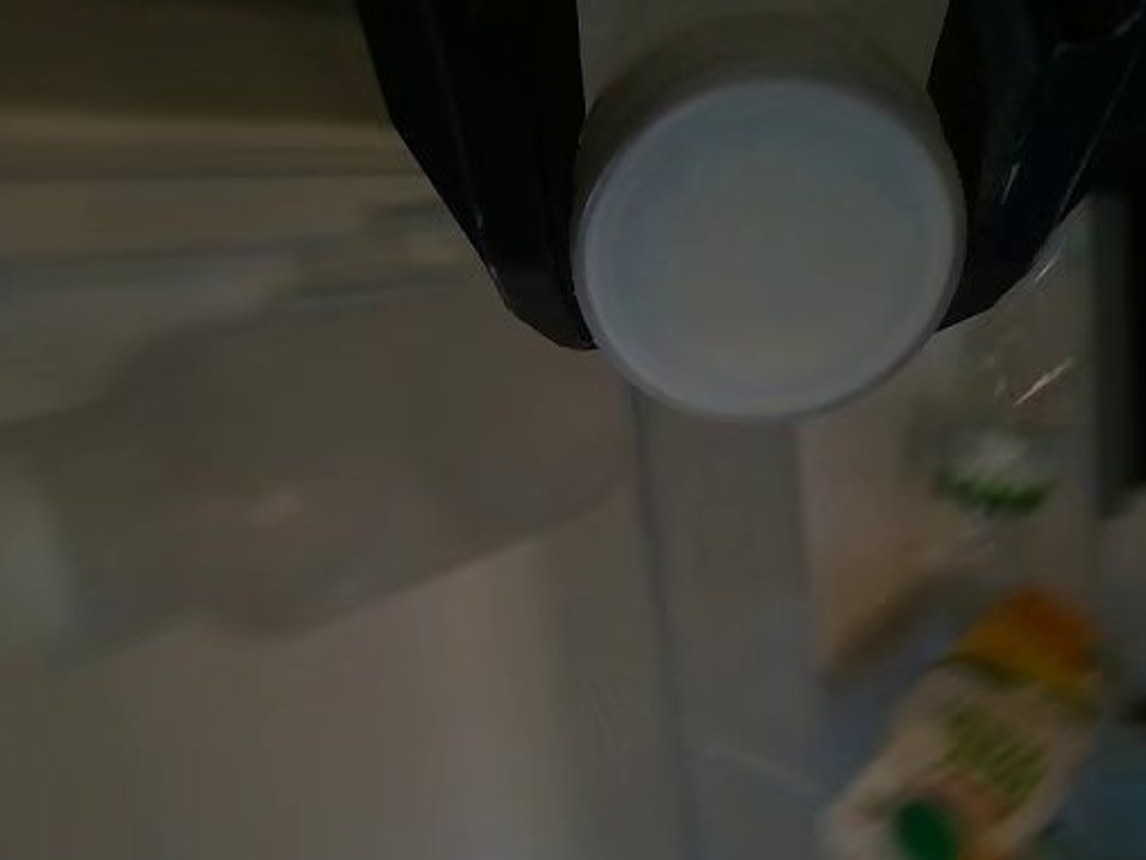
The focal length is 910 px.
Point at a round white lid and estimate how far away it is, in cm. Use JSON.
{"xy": [770, 234], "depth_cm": 7.6}
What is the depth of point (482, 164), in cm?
7.0
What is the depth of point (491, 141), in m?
0.068
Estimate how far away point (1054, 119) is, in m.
0.068
